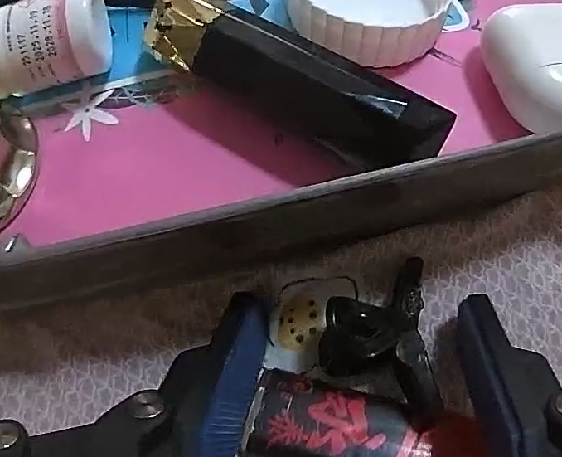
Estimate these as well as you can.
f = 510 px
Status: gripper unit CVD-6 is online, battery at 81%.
I want the one farther from the camera, the spotted charm seen at <299, 326> or the shallow grey box seen at <242, 207>.
spotted charm
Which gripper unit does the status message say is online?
The gripper unit that is online is CVD-6.
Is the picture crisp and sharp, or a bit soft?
The picture is a bit soft, with fine details slightly blurred.
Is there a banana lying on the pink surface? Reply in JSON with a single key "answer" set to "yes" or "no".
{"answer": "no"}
The spot seen at <290, 77> further away than the spot at pixel <117, 439>? Yes or no?
Yes.
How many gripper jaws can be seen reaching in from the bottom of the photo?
There are two gripper jaws.
From this vantage point, how far off is the spot at pixel <155, 197>? Measure in inches.
5.0
Is the spot seen at <350, 435> out past 2 in from the camera? Yes or no?
Yes.
